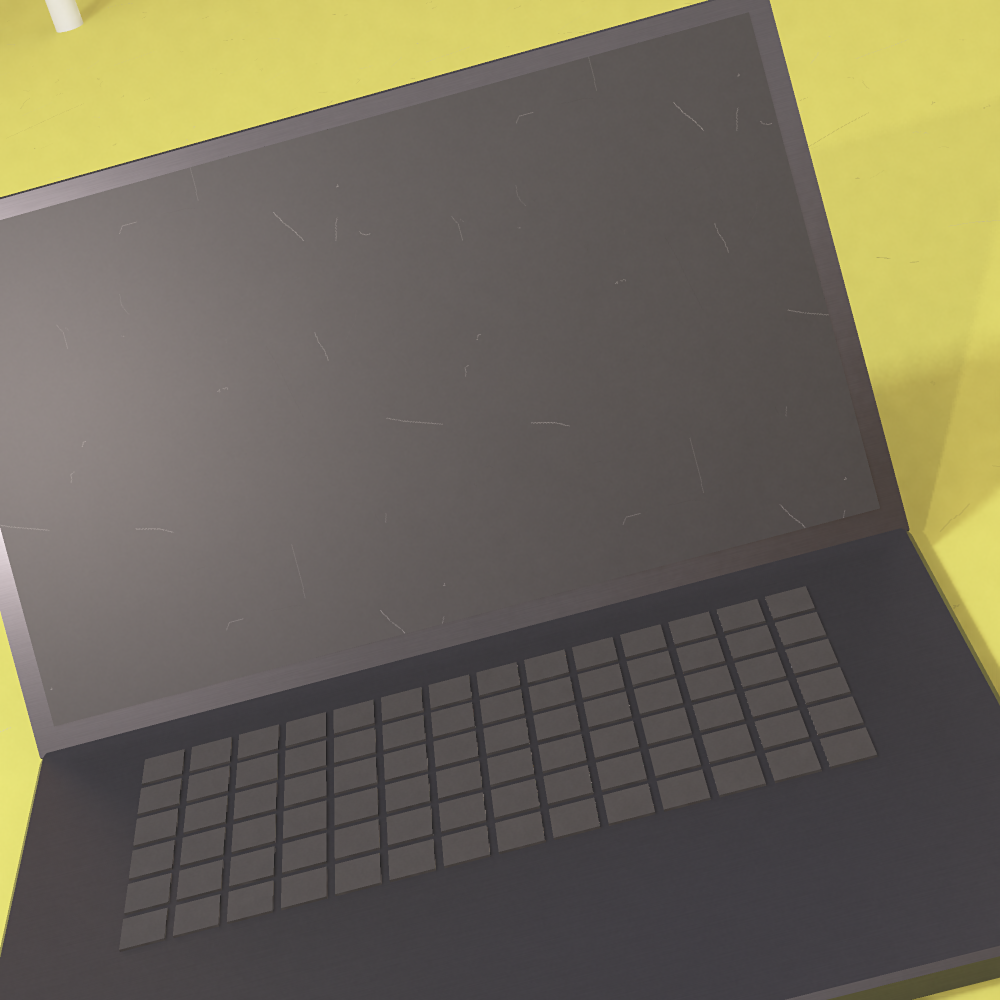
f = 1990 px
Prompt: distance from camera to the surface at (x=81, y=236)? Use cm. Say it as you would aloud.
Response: Seventy-nine centimetres

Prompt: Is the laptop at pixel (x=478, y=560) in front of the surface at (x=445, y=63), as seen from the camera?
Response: Yes

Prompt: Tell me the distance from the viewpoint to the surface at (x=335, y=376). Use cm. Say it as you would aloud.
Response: Seventy-eight centimetres

